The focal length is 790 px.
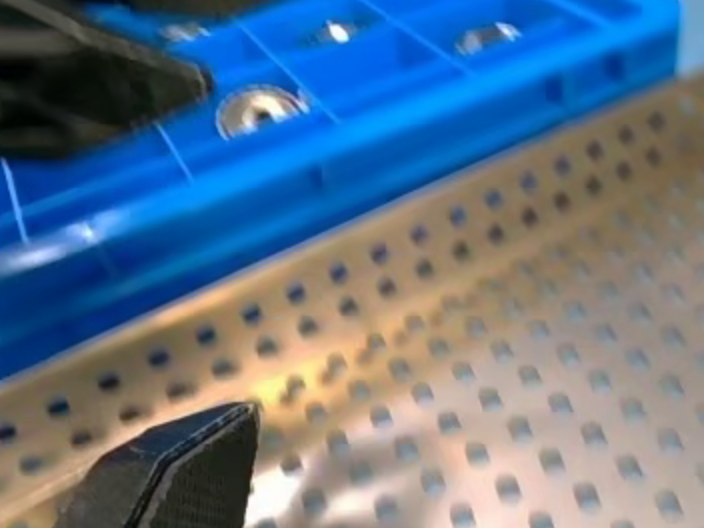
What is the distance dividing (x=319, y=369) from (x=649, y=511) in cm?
11.1

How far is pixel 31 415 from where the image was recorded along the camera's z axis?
0.730 feet

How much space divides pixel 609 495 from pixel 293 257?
113mm

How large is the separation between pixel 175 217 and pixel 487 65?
15.5 centimetres

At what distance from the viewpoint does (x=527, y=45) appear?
33.2cm

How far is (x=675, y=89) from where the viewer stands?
0.284 metres

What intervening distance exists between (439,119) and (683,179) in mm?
106

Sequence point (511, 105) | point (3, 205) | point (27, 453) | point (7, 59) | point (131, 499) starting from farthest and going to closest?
point (3, 205)
point (511, 105)
point (27, 453)
point (7, 59)
point (131, 499)

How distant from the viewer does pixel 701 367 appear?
0.223 meters

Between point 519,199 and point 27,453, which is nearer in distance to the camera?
point 27,453

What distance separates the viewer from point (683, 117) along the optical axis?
294 millimetres

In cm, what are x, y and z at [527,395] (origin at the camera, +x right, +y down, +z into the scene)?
(5.2, 3.9, 22.9)

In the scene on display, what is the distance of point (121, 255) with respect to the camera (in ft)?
0.781

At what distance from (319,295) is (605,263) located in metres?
0.100

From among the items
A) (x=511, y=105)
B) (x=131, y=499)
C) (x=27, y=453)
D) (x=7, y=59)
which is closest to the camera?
(x=131, y=499)

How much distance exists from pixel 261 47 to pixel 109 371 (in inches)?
7.74

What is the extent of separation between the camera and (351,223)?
0.265 metres

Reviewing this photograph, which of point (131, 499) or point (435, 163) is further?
point (435, 163)

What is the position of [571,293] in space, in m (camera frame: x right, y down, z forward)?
(0.073, 0.010, 0.260)

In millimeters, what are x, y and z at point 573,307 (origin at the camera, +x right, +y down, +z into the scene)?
(73, 14, 255)

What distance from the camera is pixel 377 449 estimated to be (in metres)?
0.225

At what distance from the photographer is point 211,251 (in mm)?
248

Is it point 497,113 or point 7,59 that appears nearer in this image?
point 7,59
